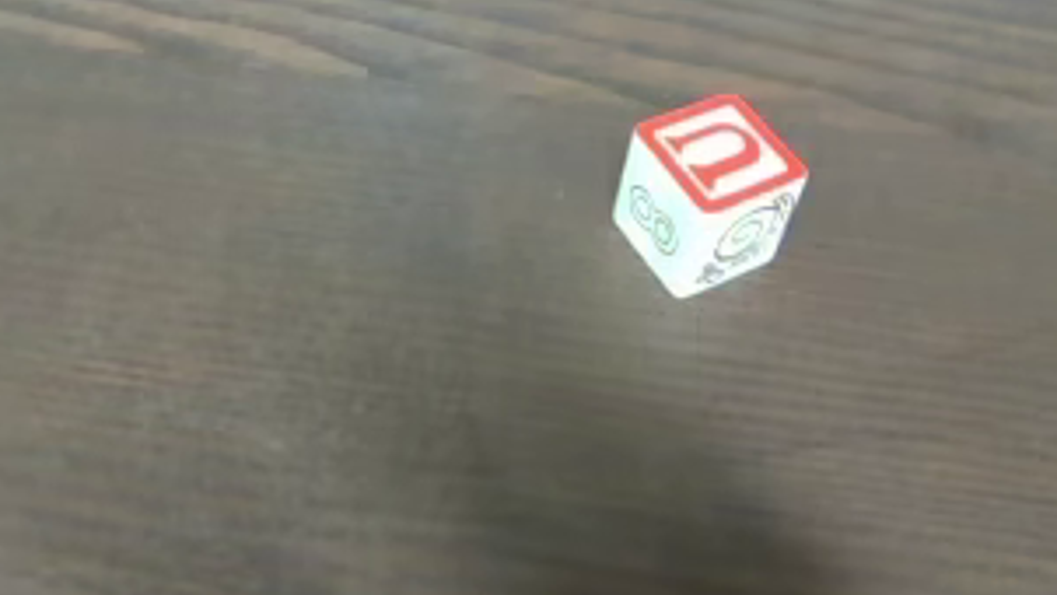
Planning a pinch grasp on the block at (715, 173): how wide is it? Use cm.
From the image, the width of the block at (715, 173) is estimated at 4.1 centimeters.

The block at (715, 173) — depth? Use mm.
The estimated depth of the block at (715, 173) from the camera is 252 millimeters.

